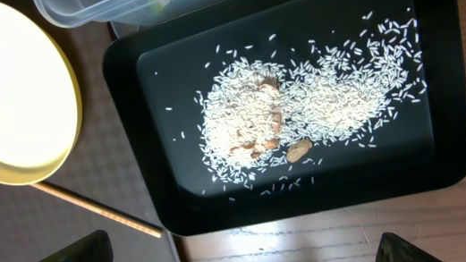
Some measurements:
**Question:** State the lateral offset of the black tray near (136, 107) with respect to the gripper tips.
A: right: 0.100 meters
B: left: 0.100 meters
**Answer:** B

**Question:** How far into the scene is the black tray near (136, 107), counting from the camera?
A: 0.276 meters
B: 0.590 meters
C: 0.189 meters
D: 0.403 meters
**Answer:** A

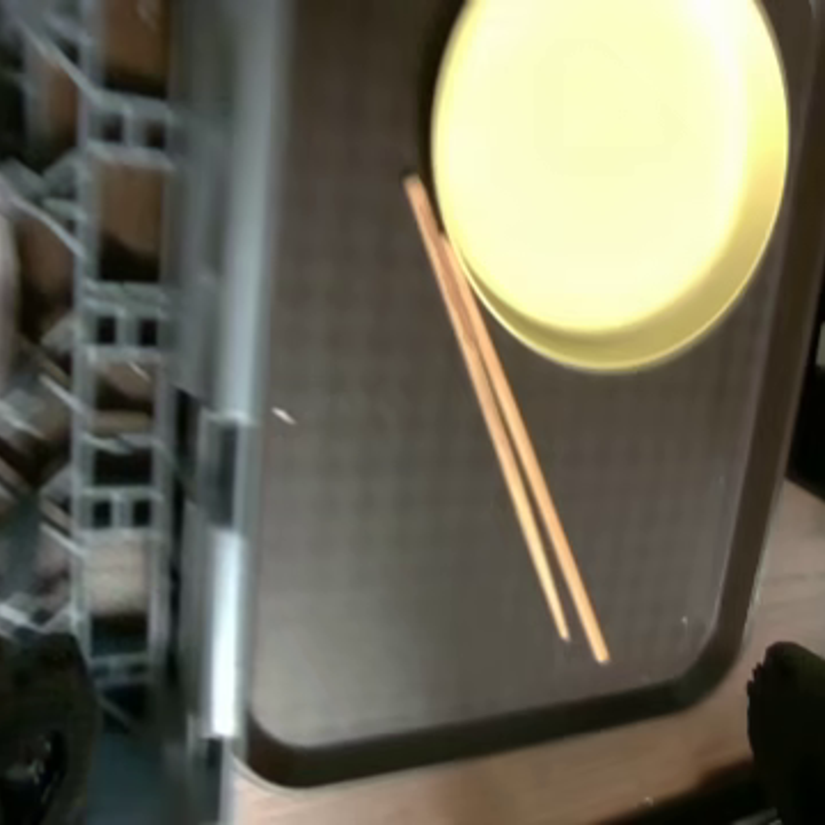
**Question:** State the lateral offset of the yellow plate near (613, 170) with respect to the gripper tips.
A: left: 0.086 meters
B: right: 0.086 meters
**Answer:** B

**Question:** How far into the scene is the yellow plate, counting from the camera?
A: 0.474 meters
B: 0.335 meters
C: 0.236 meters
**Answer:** B

